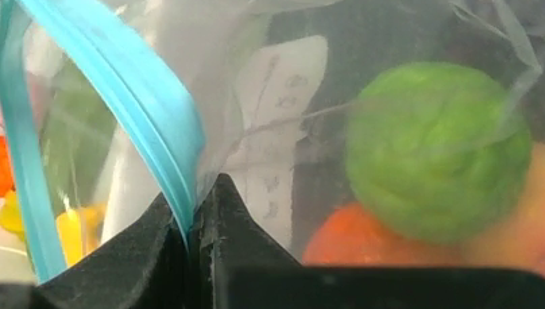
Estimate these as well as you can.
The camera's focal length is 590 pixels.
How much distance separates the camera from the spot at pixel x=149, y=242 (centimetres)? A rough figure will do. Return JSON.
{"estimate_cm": 10}
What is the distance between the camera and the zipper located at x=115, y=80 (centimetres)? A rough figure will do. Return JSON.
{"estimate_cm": 11}
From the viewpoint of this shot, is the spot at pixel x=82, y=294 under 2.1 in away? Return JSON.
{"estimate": false}
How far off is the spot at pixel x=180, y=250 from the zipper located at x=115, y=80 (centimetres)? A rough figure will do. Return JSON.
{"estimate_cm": 3}
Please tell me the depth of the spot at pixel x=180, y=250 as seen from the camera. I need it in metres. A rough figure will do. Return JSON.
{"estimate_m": 0.11}
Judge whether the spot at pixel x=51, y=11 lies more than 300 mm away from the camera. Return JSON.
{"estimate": false}
